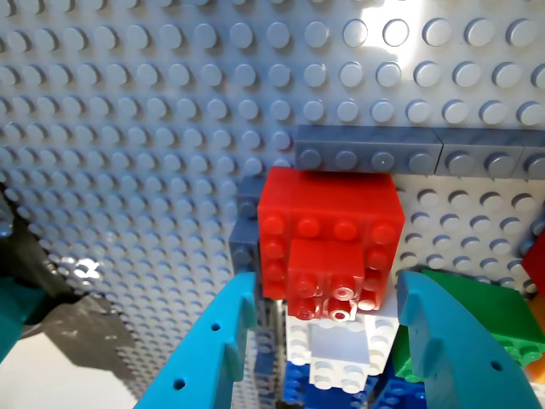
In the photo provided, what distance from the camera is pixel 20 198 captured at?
3.97 inches

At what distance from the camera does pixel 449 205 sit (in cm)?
8.0

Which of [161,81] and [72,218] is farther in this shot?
[72,218]

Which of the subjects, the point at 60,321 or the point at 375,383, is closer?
the point at 375,383

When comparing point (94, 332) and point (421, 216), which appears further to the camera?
point (94, 332)

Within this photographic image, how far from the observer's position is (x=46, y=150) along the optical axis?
0.086 metres

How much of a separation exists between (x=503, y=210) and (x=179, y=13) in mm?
91

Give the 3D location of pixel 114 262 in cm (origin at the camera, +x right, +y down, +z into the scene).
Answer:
(-6.3, 2.4, 11.5)

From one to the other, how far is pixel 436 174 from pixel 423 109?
1.4 centimetres

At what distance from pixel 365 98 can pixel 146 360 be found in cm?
17.5

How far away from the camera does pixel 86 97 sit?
0.075 meters

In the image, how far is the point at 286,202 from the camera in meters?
0.062

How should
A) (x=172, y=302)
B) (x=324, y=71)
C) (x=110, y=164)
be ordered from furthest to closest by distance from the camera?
(x=172, y=302), (x=110, y=164), (x=324, y=71)

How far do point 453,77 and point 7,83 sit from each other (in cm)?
10.6

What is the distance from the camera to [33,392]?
0.775 ft

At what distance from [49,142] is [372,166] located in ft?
0.292

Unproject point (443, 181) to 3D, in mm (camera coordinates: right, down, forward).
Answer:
(42, -5, 76)

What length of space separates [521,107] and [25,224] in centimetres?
15.3

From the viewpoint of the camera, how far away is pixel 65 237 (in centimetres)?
11.1

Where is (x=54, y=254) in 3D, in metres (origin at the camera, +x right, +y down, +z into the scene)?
(-0.087, 0.020, 0.116)

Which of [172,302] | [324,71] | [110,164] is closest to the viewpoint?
[324,71]

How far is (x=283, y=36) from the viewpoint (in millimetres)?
60

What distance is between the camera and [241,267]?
3.14 inches
